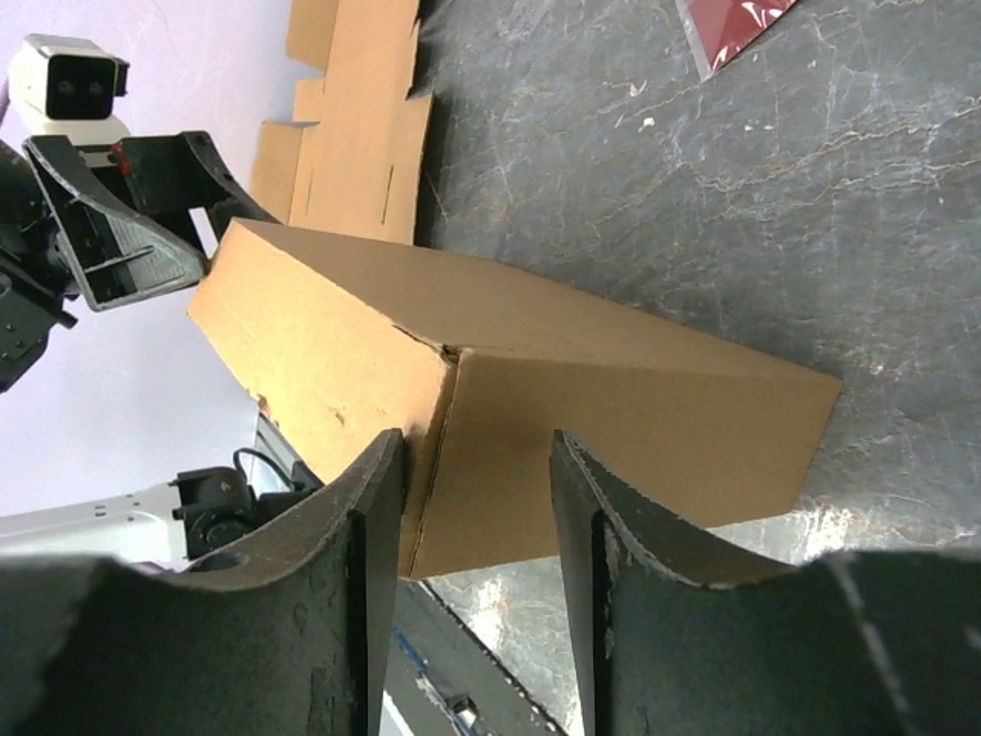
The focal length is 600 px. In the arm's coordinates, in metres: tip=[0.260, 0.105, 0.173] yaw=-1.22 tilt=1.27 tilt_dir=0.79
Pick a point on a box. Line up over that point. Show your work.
Box: pixel (359, 338)
Spot straight below the gripper: (482, 442)
Error right in the picture ≈ -0.037 m
Error up in the picture ≈ 0.030 m
Picture right, in the arm's axes = (cos(yaw), sin(yaw)) = (cos(-1.22), sin(-1.22)) = (0.344, -0.939)
Picture up, in the arm's axes = (-sin(yaw), cos(yaw)) = (0.939, 0.344)
Move = error right × picture right + error up × picture up = -0.037 × (0.344, -0.939) + 0.030 × (0.939, 0.344) = (0.015, 0.045) m
New position = tip + move = (0.260, 0.105) + (0.015, 0.045) = (0.275, 0.150) m
Distance to move = √(0.015² + 0.045²) = 0.047 m
Already lined up (within 0.02 m)? 0.047 ≥ 0.02, so no
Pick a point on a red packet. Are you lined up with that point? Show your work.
Red packet: pixel (721, 26)
Spot straight below the gripper: (482, 442)
Error right in the picture ≈ -0.018 m (as if seen from straight overhead; perspective puts the point's pixel right of the landing spot)
Error up in the picture ≈ 0.206 m
Picture right, in the arm's axes = (cos(yaw), sin(yaw)) = (cos(-1.22), sin(-1.22)) = (0.344, -0.939)
Picture up, in the arm's axes = (-sin(yaw), cos(yaw)) = (0.939, 0.344)
Move = error right × picture right + error up × picture up = -0.018 × (0.344, -0.939) + 0.206 × (0.939, 0.344) = (0.187, 0.088) m
New position = tip + move = (0.260, 0.105) + (0.187, 0.088) = (0.447, 0.193) m
Distance to move = √(0.187² + 0.088²) = 0.207 m
Lined up (within 0.02 m)? 0.207 ≥ 0.02, so no
